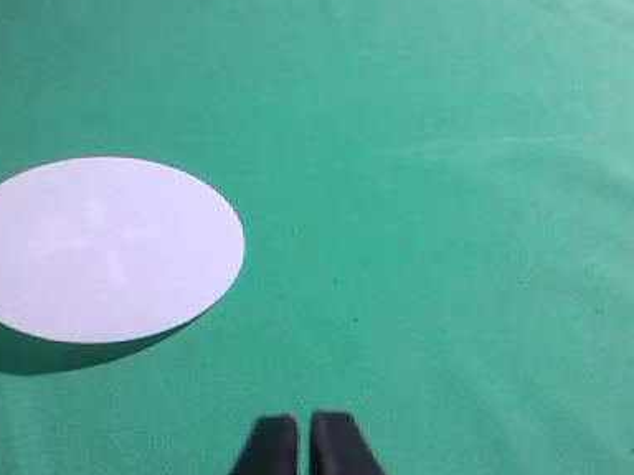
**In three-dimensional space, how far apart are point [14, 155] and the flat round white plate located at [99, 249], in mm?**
103 mm

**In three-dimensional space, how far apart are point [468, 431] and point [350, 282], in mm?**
83 mm

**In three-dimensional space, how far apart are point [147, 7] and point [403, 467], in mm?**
392 mm

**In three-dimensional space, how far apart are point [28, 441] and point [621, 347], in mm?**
213 mm

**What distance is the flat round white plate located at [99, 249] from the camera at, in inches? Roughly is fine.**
13 in

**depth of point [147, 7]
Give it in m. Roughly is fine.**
0.55 m

